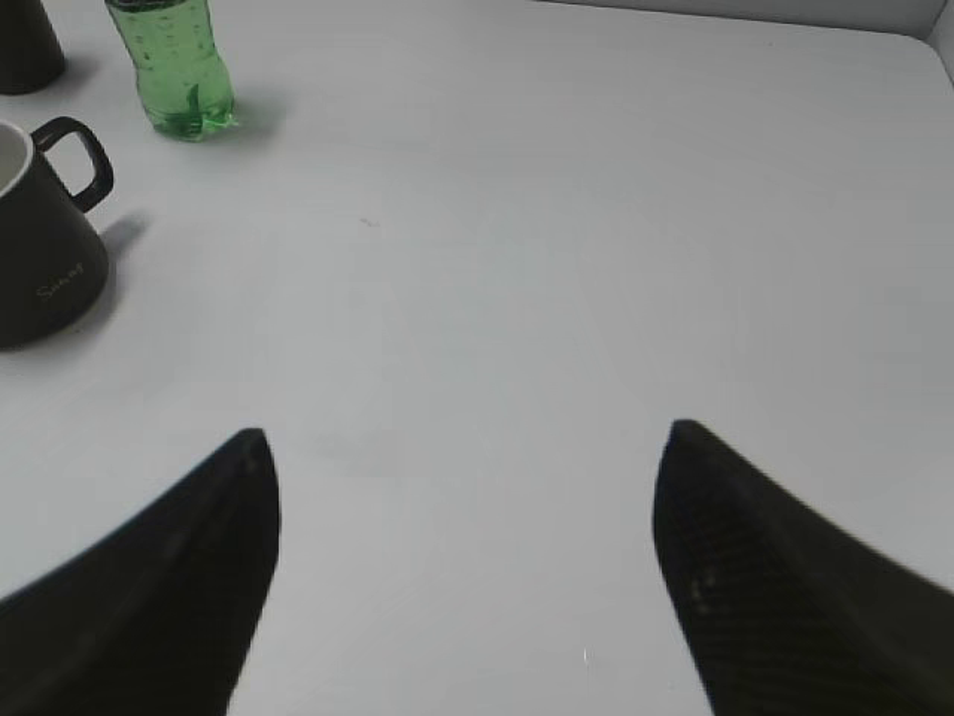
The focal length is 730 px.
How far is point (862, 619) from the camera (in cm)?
6.9
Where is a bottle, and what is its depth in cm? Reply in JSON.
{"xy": [184, 82], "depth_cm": 47.2}
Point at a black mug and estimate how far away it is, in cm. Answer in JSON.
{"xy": [54, 261], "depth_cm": 37.6}
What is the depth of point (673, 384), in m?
0.385
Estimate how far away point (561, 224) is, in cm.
45.8
